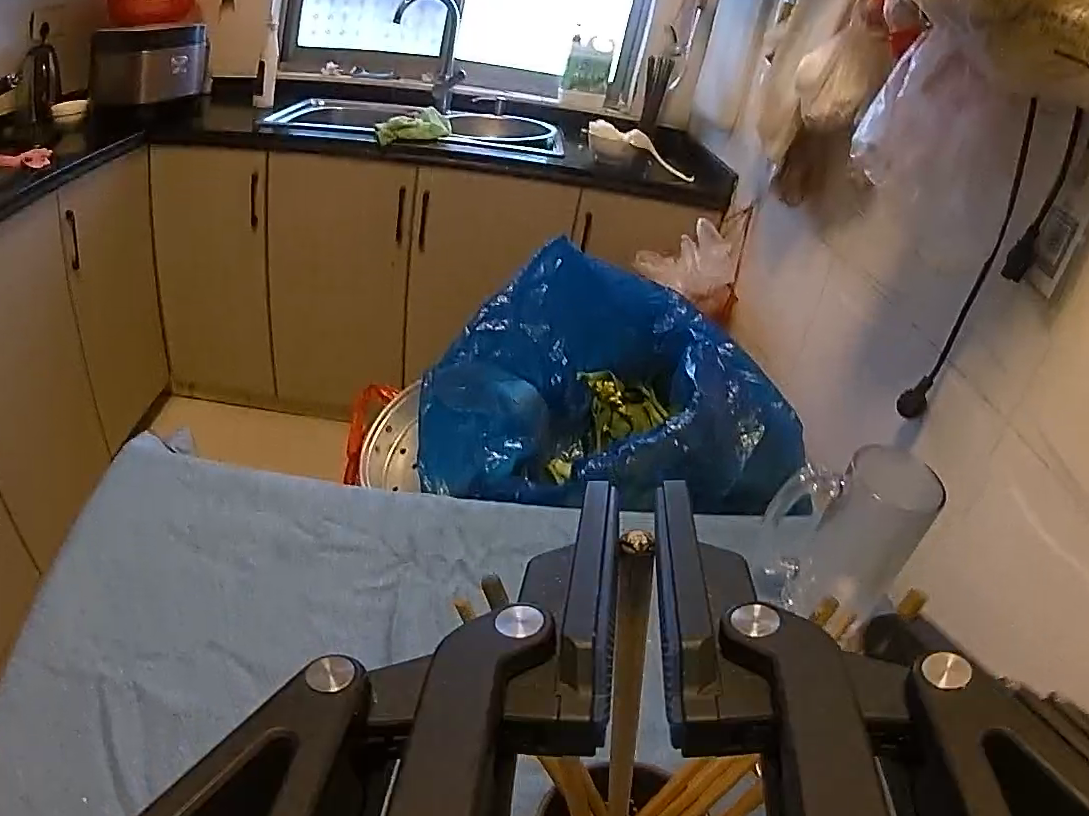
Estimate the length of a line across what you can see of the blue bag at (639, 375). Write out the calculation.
True size ≈ 41.6 cm
Endpoints: (435, 365), (771, 382)
Size in pixels = √((771 − 435)² + (382 − 365)²) = 336 px
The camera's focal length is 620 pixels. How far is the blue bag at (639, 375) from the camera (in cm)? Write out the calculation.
Distance = focal length × true size / size in pixels = 620 × 41.6 / 336 = 76.8 cm
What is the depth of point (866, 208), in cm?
83.7
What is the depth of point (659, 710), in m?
0.370
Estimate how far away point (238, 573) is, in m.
0.359
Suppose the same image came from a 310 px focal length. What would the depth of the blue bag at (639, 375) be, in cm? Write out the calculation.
Distance = focal length × true size / size in pixels = 310 × 41.6 / 336 = 38.4 cm
